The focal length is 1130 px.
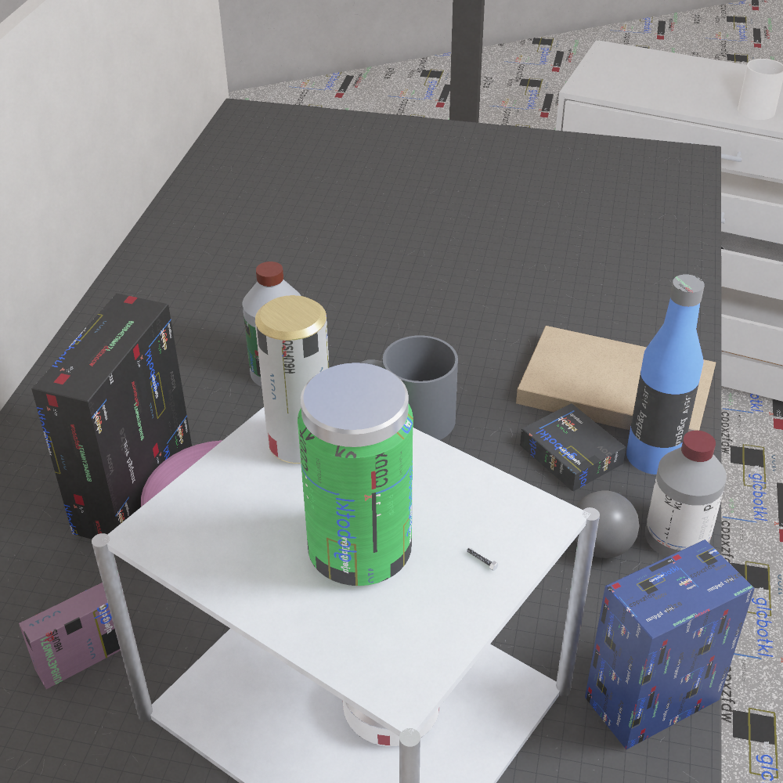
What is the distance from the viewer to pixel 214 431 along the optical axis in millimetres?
1278

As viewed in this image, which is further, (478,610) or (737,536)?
(737,536)

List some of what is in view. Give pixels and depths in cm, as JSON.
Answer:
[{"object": "mug", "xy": [423, 366], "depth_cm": 129.0}, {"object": "bottle", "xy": [668, 380], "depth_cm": 113.7}]

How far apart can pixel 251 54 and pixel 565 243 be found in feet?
8.442

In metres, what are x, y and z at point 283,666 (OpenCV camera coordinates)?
(-0.099, 0.250, 1.029)

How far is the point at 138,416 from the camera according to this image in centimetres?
111.8

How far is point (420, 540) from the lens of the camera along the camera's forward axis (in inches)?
33.31

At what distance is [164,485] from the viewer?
117.7 cm

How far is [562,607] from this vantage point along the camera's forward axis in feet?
3.567

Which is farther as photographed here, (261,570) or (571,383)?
(571,383)

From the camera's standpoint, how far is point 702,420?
1288 millimetres

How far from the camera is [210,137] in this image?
5.909 feet

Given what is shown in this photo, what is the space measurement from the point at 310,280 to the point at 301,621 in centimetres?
77.6

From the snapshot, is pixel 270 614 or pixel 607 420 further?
pixel 607 420

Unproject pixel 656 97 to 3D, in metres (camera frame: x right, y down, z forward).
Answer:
(0.617, -0.685, 2.635)

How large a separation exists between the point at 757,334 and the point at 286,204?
1.338 meters

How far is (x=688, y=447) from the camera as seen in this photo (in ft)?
3.482

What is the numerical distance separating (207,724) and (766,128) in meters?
2.025
